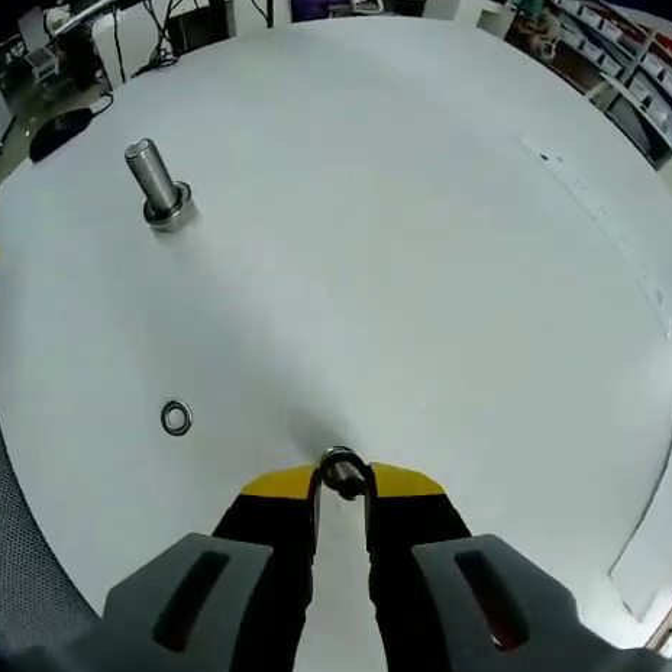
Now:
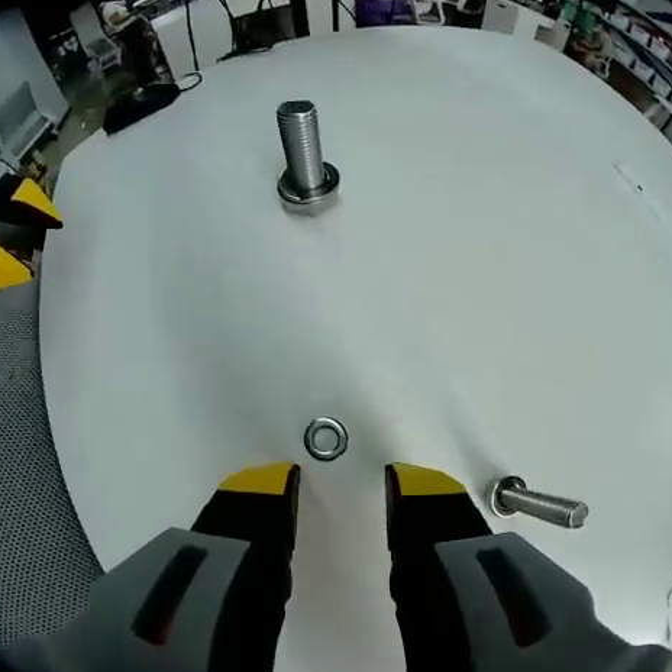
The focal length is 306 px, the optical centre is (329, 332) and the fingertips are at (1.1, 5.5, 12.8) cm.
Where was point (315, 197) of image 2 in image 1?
[173, 215]
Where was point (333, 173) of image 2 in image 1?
[187, 190]
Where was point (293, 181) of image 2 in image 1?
[152, 204]
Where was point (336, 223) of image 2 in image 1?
[195, 236]
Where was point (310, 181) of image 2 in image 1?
[166, 202]
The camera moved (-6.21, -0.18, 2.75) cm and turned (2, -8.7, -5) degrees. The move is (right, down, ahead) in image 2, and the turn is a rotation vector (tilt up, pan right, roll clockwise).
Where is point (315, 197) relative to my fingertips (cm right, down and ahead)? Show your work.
Same point in image 1: (173, 215)
Lens distortion: too large to triangulate
Depth by eye ≈ 15.8 cm
Right of the camera ≈ -0.8 cm
Down from the camera ≈ -7.5 cm
From the fingertips = (right, down, depth) - fingertips = (-0.8, -7.5, 15.8) - (1.1, 5.5, 12.8) = (-1.9, -13.0, 3.0) cm
If I closed now, would that point be between the fingertips? no
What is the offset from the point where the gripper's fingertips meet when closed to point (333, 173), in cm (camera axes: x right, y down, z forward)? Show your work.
Same point in image 1: (187, 190)
Lens distortion: too large to triangulate
Depth by eye ≈ 16.3 cm
Right of the camera ≈ 0.3 cm
Down from the camera ≈ -9.4 cm
From the fingertips = (right, down, depth) - fingertips = (0.3, -9.4, 16.3) - (1.1, 5.5, 12.8) = (-0.8, -14.9, 3.5) cm
If I closed now, would that point be between the fingertips? no
